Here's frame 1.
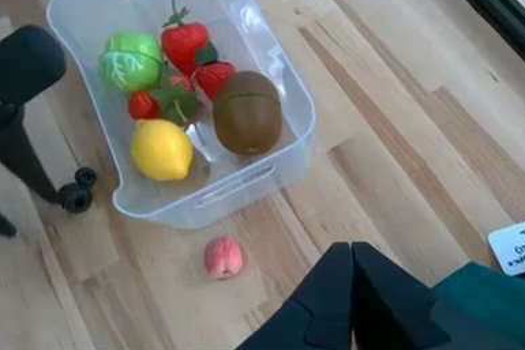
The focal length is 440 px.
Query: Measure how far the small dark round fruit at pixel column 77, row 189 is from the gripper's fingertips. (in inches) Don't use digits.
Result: thirteen inches
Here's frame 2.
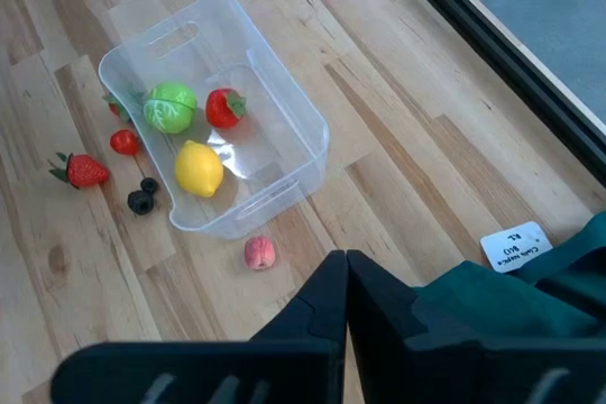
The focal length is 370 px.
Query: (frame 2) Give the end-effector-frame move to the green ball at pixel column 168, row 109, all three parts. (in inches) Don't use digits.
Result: left by six inches, up by one inch, forward by eleven inches
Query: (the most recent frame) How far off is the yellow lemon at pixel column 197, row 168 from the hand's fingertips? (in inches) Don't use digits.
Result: ten inches
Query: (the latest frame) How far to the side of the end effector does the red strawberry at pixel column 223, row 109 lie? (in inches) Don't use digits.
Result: left by four inches
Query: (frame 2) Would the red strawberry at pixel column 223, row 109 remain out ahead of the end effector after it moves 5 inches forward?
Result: yes
